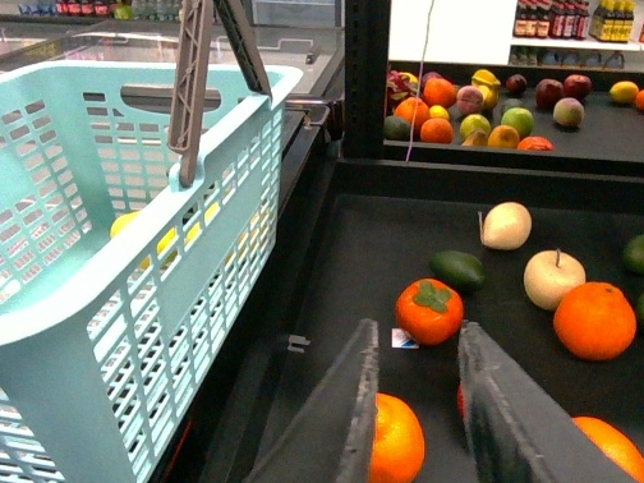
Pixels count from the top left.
In the picture from the camera on the wrist, what's the up/down difference between the round orange at pixel x=391, y=442 and the gripper's direction line? [cm]
Answer: down: 33.3cm
Need depth of the round orange at pixel x=391, y=442 from the camera. [cm]
Answer: 46.7cm
